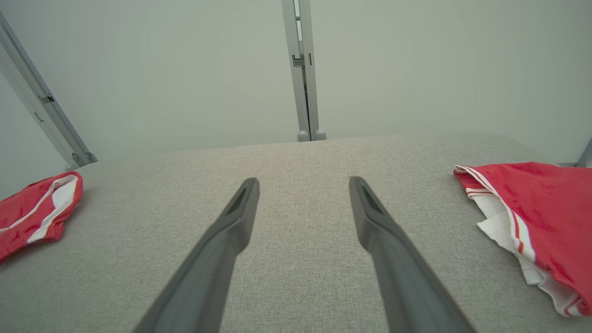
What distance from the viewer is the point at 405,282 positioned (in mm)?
61

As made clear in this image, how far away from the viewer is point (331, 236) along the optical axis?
0.274 meters

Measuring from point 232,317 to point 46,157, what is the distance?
106.5cm

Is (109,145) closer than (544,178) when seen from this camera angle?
No

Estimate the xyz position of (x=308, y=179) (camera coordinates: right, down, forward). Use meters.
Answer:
(0.020, 0.023, 0.372)

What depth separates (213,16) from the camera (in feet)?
2.238

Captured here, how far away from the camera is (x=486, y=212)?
0.881ft

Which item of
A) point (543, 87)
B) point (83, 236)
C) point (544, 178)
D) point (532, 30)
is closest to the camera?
point (544, 178)

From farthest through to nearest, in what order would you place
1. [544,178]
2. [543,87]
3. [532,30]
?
[543,87], [532,30], [544,178]

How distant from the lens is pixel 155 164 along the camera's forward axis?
501 millimetres

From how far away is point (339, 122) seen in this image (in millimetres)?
831

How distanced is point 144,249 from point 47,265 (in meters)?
0.149

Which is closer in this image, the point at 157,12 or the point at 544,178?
the point at 544,178

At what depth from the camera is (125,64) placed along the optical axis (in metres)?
0.780

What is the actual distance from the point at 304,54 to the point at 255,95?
0.216 metres

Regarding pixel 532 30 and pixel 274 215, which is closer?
pixel 274 215

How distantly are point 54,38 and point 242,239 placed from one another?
1.156 meters

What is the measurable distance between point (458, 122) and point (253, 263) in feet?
2.738

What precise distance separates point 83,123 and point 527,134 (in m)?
1.711

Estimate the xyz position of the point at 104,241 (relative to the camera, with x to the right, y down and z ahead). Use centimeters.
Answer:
(-27.4, 10.9, 31.5)

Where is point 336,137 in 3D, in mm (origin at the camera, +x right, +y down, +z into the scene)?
(153, -104, 860)

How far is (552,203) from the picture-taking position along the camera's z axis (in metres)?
0.240

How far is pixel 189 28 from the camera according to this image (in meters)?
0.704
